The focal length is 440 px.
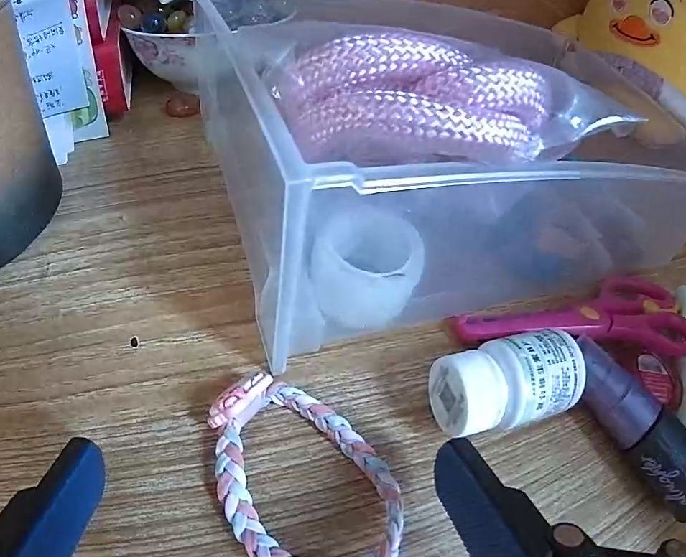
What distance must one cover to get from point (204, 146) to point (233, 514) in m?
0.179

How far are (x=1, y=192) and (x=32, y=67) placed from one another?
0.085m

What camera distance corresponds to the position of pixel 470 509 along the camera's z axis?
0.289 ft

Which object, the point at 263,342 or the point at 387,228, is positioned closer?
the point at 387,228

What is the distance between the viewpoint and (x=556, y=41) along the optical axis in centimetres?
25.5

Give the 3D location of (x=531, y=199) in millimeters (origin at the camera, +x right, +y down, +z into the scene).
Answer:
(54, -23, 116)

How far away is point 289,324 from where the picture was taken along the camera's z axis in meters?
0.120

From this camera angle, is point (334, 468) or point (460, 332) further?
point (460, 332)

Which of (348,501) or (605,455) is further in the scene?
(605,455)

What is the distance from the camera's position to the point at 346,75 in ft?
0.281

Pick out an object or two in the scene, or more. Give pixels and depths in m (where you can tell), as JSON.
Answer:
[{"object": "bagged pink rope", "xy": [413, 95]}, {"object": "clear bin", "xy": [270, 146]}, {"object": "tape roll", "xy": [367, 272], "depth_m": 0.118}, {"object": "bracelet", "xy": [305, 489]}]

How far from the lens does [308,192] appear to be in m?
0.084

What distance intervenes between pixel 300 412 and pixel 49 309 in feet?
0.335

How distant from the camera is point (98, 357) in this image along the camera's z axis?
13.2 cm

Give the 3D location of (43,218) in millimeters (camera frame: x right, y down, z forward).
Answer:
(-128, -30, 159)

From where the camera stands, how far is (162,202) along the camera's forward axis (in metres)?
0.184

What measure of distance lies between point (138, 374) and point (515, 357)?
0.393 feet

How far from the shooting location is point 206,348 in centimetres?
14.2
